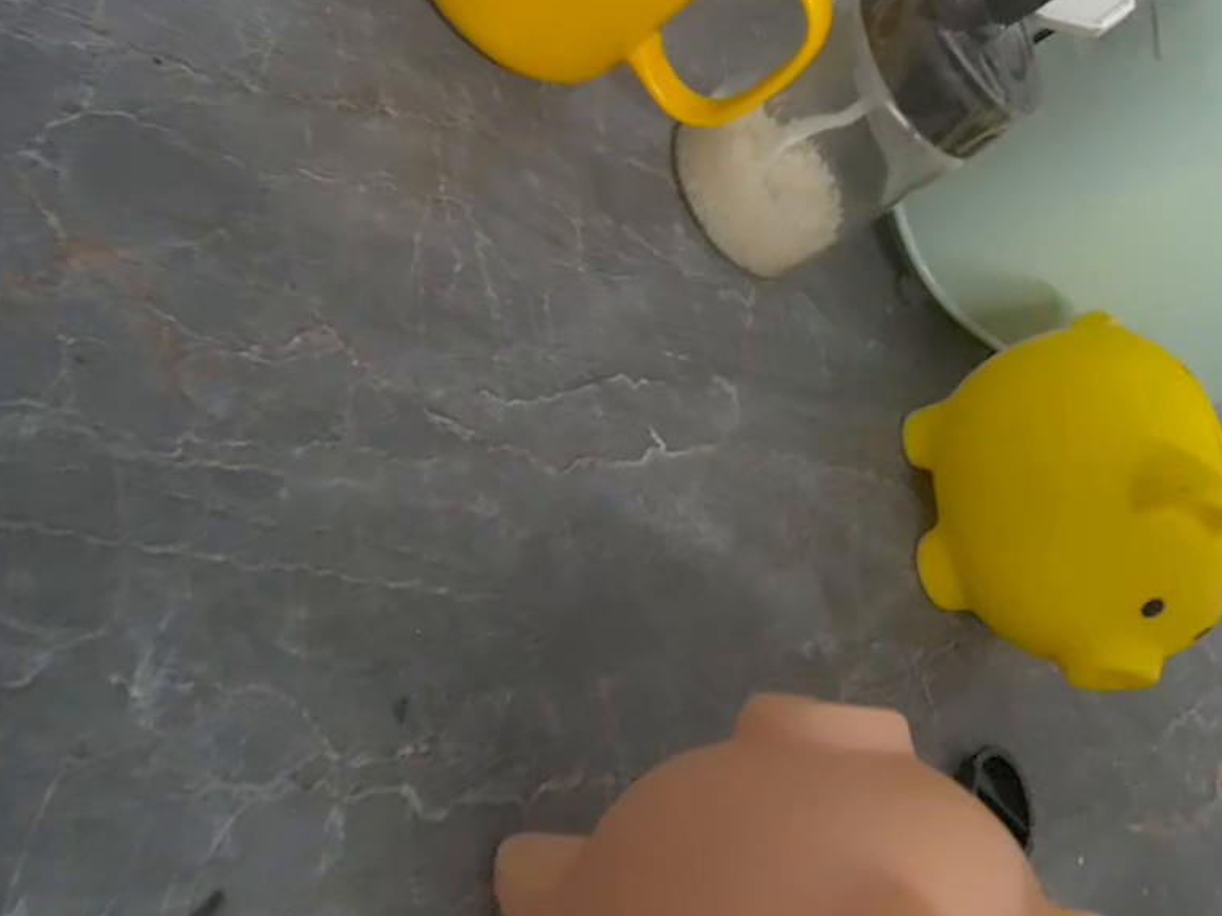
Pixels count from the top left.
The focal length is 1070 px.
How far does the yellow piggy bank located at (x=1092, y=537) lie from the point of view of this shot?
about 34.1 centimeters
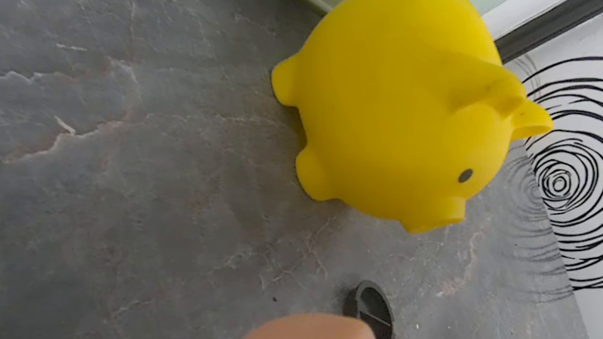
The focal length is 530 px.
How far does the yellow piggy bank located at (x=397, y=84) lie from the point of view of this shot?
about 23.4 centimeters
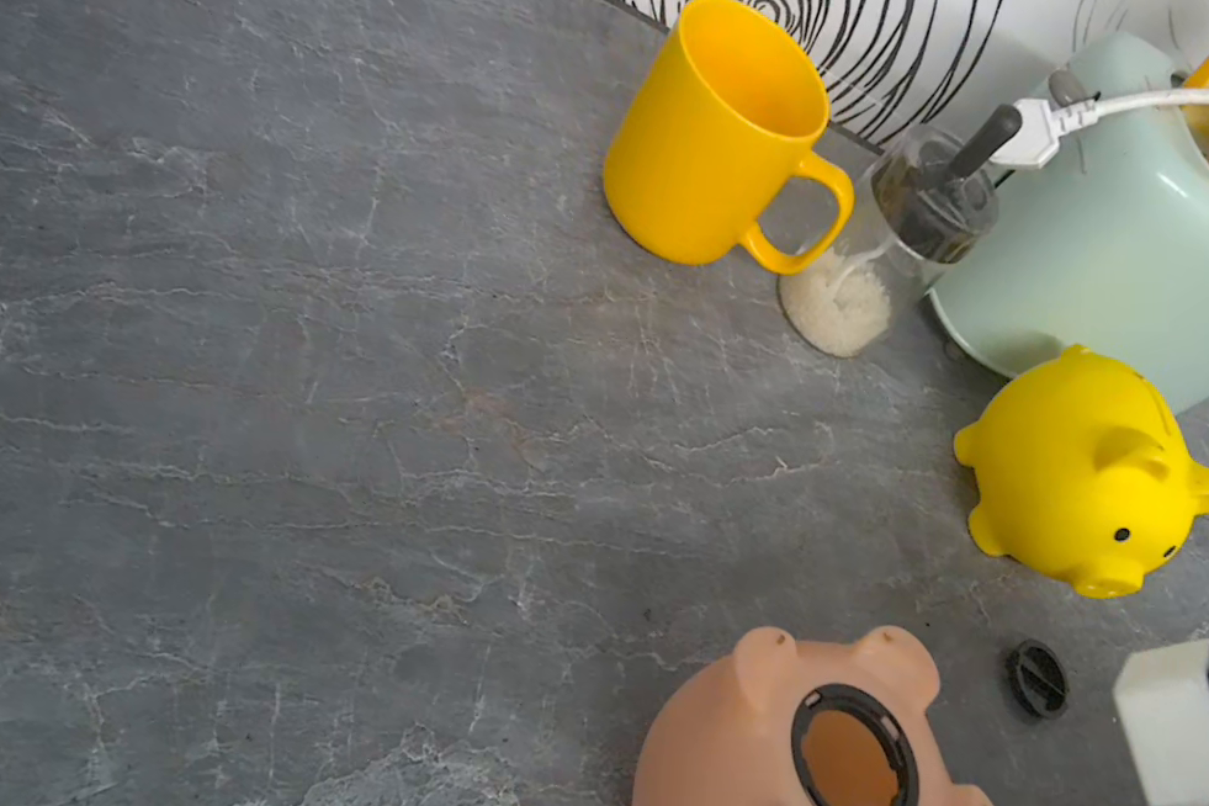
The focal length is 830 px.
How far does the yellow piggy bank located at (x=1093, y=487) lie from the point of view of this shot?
about 39.6 centimeters
